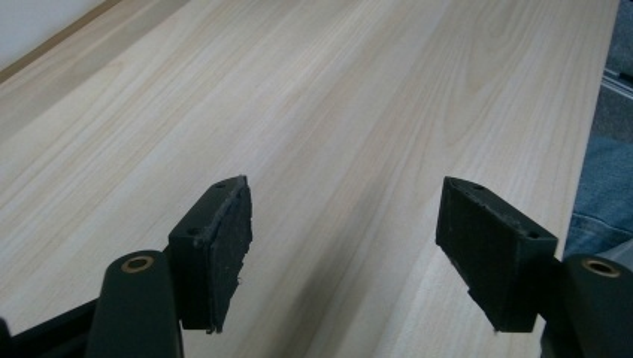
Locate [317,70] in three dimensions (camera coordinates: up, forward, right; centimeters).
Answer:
(6.1, 18.1, 0.0)

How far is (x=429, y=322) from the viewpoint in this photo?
0.439 ft

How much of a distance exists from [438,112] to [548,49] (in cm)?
10.0

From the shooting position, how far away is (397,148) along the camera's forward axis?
0.545 feet

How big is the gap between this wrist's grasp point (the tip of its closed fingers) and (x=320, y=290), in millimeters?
45

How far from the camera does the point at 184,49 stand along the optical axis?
17.7 centimetres

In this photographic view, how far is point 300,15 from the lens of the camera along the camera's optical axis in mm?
197

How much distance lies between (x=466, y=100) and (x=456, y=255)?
0.400 ft

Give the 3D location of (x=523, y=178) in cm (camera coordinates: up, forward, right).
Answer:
(0.1, 16.7, 10.7)

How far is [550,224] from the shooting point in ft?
0.52

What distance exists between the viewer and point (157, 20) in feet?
0.60

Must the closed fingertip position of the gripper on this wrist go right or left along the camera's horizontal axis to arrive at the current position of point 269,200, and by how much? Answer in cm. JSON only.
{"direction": "left", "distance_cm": 3.1}

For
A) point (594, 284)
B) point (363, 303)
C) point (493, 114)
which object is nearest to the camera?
point (594, 284)

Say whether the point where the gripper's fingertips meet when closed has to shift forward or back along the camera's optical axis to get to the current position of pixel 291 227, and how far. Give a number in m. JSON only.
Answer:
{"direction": "forward", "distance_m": 0.031}

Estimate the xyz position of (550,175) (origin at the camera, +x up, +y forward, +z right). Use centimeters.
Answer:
(0.2, 16.9, 12.3)

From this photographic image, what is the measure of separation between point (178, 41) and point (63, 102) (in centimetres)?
6.5

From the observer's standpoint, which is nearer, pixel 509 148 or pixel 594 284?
pixel 594 284

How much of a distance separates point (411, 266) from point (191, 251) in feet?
0.34

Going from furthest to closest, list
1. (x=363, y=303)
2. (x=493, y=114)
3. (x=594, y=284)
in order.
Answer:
1. (x=493, y=114)
2. (x=363, y=303)
3. (x=594, y=284)

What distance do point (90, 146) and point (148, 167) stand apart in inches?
1.16

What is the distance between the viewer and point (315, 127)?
0.17 meters

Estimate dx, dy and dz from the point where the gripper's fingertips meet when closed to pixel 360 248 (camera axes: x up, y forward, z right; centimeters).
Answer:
(-2.3, 3.0, 1.0)

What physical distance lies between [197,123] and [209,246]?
0.11m

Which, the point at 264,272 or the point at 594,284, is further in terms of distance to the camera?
the point at 264,272

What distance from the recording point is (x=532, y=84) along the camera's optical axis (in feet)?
0.64

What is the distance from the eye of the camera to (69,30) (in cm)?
17.2
